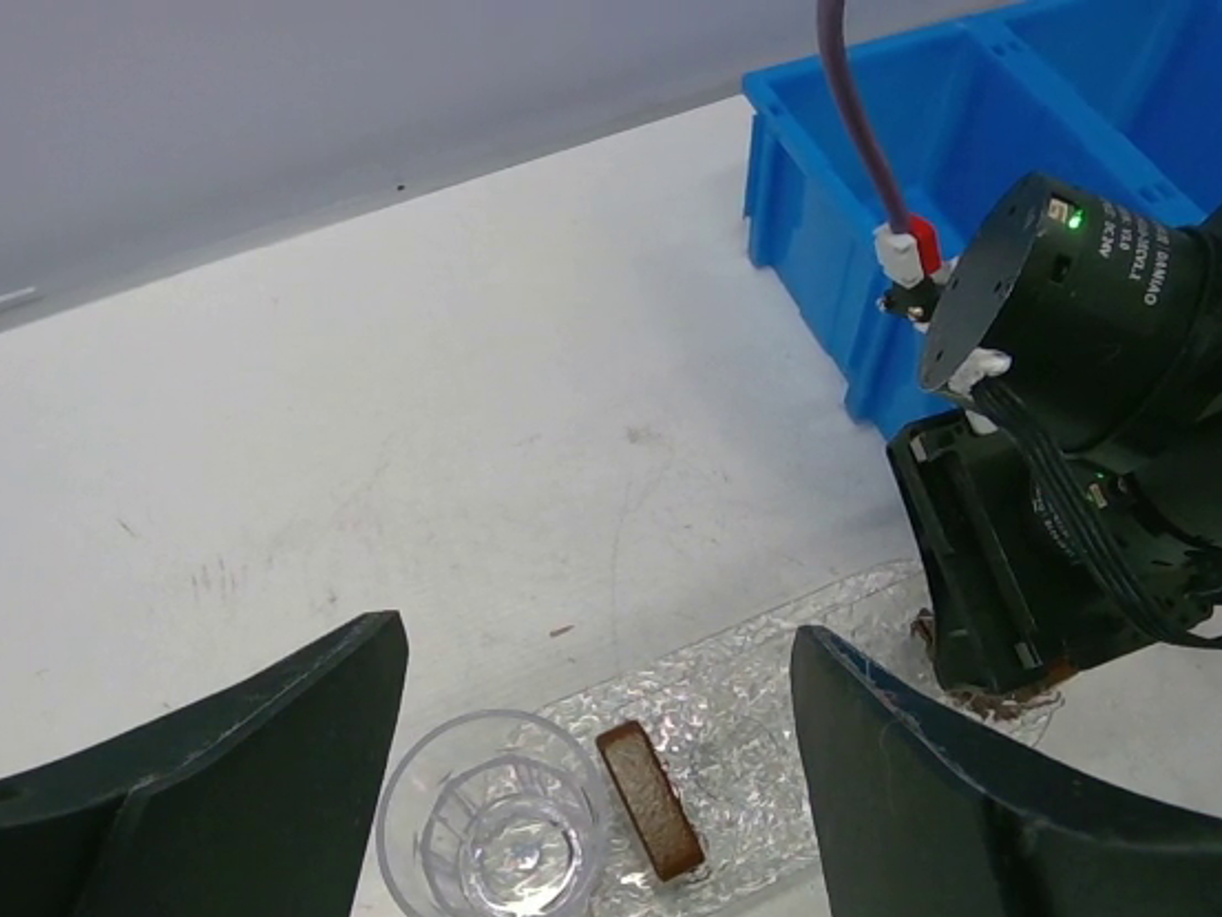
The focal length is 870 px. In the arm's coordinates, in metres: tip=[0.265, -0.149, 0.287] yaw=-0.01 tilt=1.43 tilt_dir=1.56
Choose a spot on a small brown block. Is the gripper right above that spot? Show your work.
Small brown block: at (664, 829)
Where the gripper would land: (628, 901)
Offset right in the picture ≈ 0.015 m
Offset up in the picture ≈ 0.013 m
Picture right, in the arm's axes = (cos(yaw), sin(yaw)) = (cos(-0.01), sin(-0.01)) = (1.000, -0.010)
Picture up, in the arm's axes = (-sin(yaw), cos(yaw)) = (0.010, 1.000)
Move = offset right × picture right + offset up × picture up = 0.015 × (1.000, -0.010) + 0.013 × (0.010, 1.000) = (0.015, 0.013) m
Goal = tip + move = (0.265, -0.149) + (0.015, 0.013) = (0.280, -0.136) m
Distance to move = √(0.015² + 0.013²) = 0.01985 m
Lined up (within 0.02 m)? 0.01985 < 0.02, so yes
